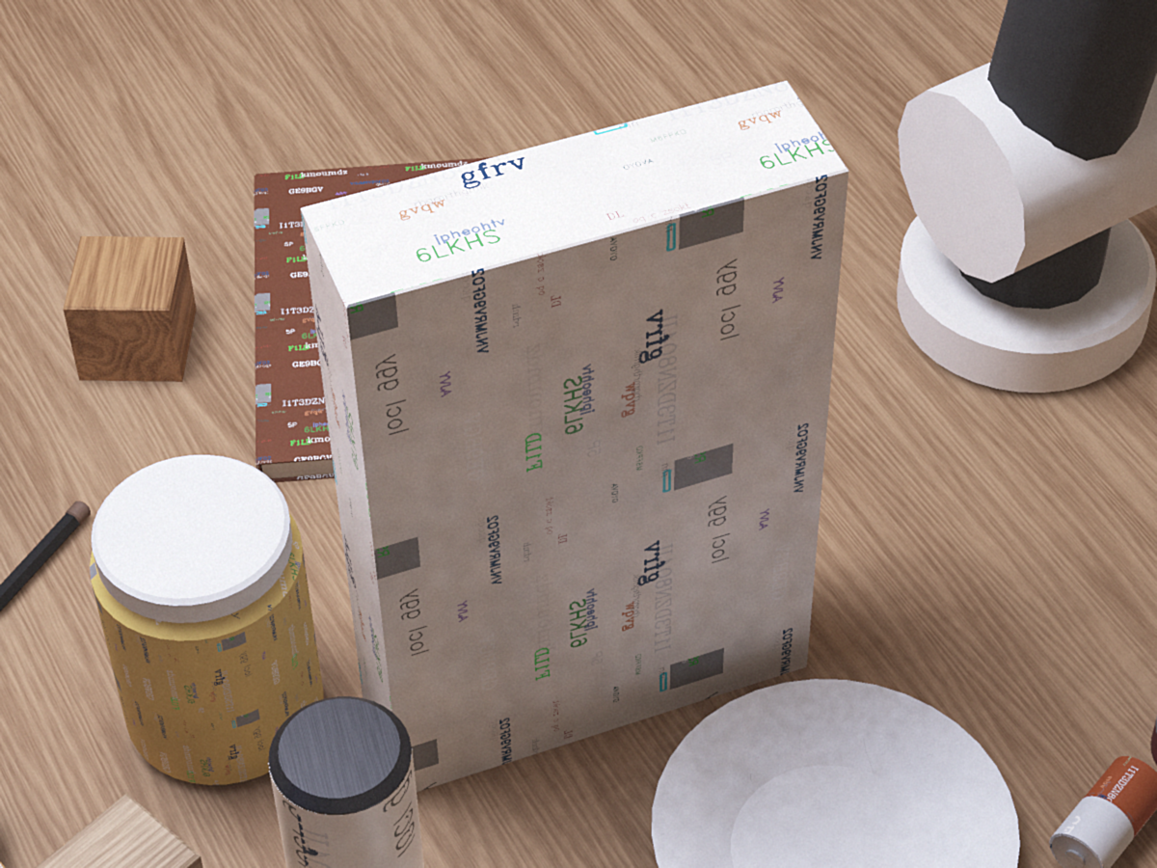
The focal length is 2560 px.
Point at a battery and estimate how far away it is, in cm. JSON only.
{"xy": [1107, 816], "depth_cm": 104.7}
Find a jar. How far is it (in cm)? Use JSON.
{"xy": [204, 615], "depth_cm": 101.0}
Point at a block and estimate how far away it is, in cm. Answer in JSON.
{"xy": [130, 309], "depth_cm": 122.1}
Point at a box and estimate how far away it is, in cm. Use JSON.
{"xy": [582, 422], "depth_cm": 96.1}
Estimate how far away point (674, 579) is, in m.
1.051
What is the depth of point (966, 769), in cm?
107.5
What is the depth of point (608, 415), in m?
0.963
